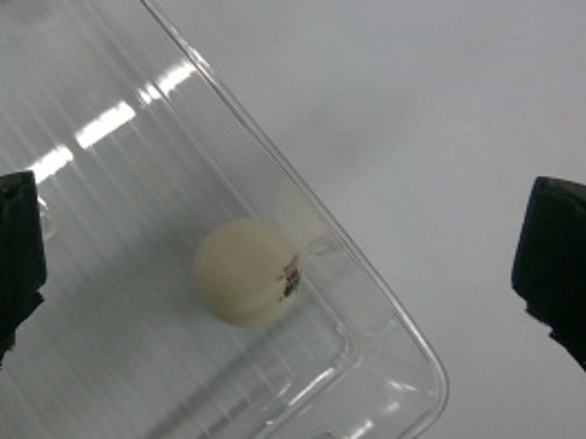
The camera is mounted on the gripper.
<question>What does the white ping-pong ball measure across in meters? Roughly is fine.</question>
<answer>roughly 0.04 m</answer>
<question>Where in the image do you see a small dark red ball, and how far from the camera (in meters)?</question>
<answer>I don't see a small dark red ball.</answer>
